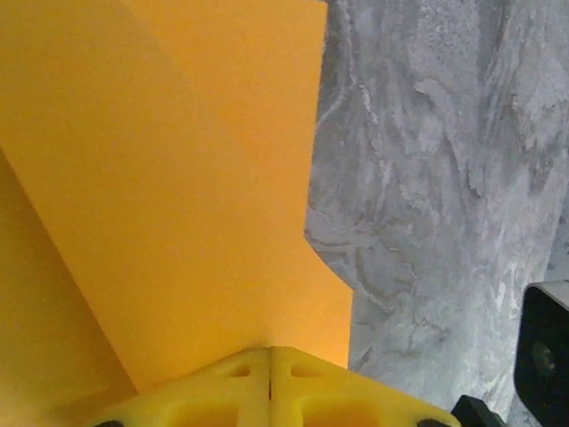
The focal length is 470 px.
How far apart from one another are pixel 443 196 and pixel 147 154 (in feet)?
0.566

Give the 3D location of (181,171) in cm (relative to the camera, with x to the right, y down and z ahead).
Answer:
(-1.5, -0.6, 6.9)

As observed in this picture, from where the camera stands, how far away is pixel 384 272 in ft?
0.580

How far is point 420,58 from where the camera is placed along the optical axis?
0.160 meters

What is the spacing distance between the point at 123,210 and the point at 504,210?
0.301m

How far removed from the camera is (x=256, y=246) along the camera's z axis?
83 mm

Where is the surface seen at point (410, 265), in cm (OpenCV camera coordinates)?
(5.2, 2.1, 19.7)

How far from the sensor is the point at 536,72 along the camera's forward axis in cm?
30.3

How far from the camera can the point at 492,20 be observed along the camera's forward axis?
0.212 metres

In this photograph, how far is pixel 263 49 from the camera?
0.299 ft

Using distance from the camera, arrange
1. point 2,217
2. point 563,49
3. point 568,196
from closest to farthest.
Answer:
point 2,217 < point 563,49 < point 568,196

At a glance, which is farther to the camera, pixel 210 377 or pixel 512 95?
pixel 512 95

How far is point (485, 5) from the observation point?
7.90 inches

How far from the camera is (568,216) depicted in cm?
61.9

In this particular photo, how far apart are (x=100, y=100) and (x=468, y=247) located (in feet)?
0.795

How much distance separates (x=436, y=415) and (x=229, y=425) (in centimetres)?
3.1

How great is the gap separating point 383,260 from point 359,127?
57 millimetres

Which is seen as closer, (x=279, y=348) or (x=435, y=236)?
(x=279, y=348)

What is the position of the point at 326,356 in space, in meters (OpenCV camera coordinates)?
(0.010, 0.034, 0.112)

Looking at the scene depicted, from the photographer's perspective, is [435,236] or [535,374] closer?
[535,374]

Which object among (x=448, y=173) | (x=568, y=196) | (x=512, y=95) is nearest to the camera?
(x=448, y=173)

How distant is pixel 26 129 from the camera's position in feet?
0.183

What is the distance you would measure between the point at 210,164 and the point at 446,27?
0.137 m
